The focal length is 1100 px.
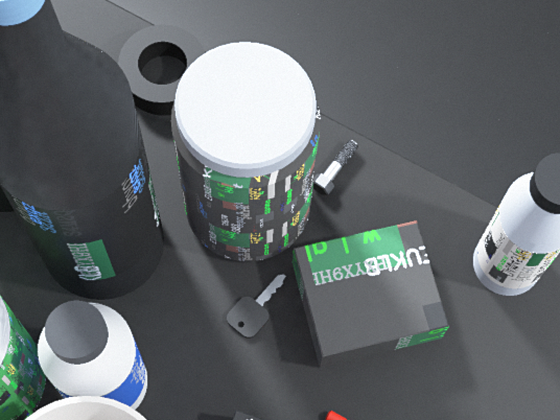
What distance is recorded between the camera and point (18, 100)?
1.570ft

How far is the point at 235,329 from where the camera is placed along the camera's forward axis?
677 mm

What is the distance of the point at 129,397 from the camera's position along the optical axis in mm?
627

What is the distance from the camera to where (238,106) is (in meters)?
0.574

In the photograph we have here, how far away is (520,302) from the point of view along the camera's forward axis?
2.260ft

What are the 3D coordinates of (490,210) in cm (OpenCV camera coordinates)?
(13.7, 0.0, 71.2)

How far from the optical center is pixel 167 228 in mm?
702

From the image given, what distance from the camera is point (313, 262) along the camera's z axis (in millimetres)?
665

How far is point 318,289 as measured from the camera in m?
0.659

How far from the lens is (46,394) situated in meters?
0.662
